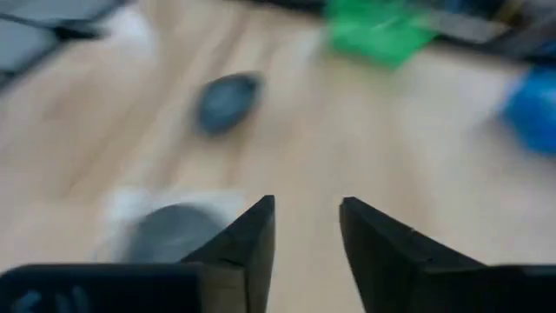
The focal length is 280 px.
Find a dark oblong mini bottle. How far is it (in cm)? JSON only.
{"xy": [228, 99], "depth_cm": 24.9}
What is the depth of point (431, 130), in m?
0.348
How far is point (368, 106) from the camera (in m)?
0.356
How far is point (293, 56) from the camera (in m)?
0.403
